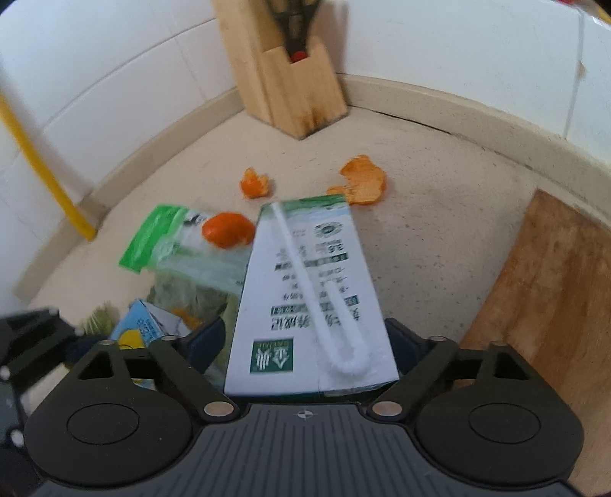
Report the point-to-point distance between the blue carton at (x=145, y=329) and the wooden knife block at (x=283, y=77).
269 mm.
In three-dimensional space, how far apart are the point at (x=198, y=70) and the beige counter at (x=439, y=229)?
401 mm.
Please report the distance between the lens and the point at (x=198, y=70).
341 mm.
